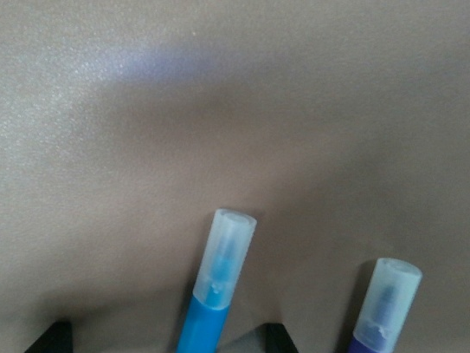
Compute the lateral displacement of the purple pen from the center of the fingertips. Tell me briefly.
Best guess: 8.3 cm to the right.
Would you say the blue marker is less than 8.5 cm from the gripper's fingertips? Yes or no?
yes
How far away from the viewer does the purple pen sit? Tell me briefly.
Maybe 13.1 cm.
